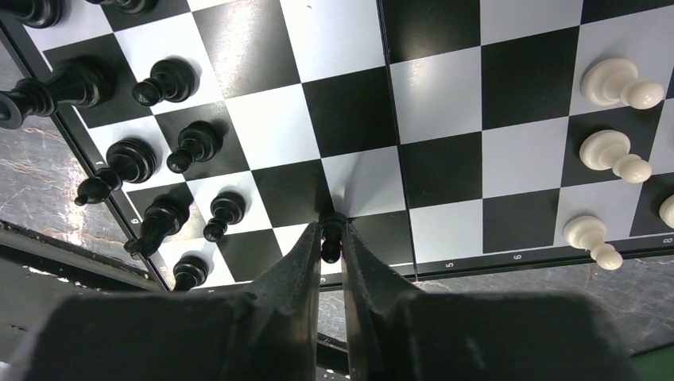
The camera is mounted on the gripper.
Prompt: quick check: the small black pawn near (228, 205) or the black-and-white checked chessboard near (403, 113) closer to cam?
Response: Of the small black pawn near (228, 205) and the black-and-white checked chessboard near (403, 113), the shallower in depth is the black-and-white checked chessboard.

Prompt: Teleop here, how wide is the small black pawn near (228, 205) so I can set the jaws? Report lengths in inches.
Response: The width across the small black pawn near (228, 205) works out to 0.5 in.

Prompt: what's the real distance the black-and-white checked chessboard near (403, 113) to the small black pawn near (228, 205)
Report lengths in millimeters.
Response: Going straight from the black-and-white checked chessboard near (403, 113) to the small black pawn near (228, 205) covers 86 mm.

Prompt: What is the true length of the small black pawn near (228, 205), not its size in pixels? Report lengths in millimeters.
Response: Taking its longest dimension, the small black pawn near (228, 205) measures about 22 mm.

